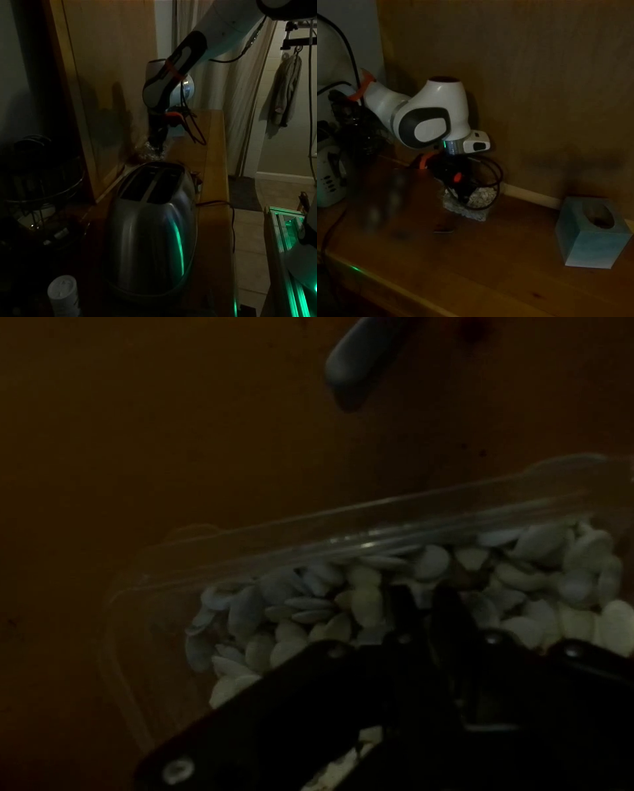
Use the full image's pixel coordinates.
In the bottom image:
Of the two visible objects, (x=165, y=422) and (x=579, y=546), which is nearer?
(x=579, y=546)

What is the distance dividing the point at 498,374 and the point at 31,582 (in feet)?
0.728

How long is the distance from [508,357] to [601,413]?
0.039m

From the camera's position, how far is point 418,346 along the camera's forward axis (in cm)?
16.8

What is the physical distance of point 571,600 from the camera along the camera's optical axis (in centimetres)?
15.6

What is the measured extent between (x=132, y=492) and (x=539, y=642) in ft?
0.552

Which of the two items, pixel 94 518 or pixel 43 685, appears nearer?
pixel 94 518

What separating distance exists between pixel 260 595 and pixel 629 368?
15.0 cm

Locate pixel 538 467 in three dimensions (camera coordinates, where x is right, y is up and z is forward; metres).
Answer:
(0.082, 0.032, 0.177)

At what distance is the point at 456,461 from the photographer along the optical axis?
0.594 feet

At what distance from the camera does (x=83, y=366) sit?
0.191 meters

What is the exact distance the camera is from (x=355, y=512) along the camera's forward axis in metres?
0.193

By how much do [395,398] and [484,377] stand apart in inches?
1.24

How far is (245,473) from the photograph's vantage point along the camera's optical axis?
196mm

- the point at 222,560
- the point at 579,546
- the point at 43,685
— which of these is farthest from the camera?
the point at 43,685

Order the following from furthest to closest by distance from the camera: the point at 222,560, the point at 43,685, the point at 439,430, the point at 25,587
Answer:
the point at 43,685 > the point at 25,587 > the point at 222,560 > the point at 439,430

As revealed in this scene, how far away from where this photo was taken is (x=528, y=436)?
0.174 m

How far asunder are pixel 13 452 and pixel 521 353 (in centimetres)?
20.4

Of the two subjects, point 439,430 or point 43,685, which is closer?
point 439,430

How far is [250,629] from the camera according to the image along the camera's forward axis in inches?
7.10

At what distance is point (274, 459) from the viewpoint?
7.55 inches

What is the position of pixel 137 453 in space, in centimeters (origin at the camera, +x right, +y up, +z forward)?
(-7.3, 4.1, 20.0)

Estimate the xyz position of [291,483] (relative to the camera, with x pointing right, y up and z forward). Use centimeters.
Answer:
(-1.0, 2.8, 19.5)
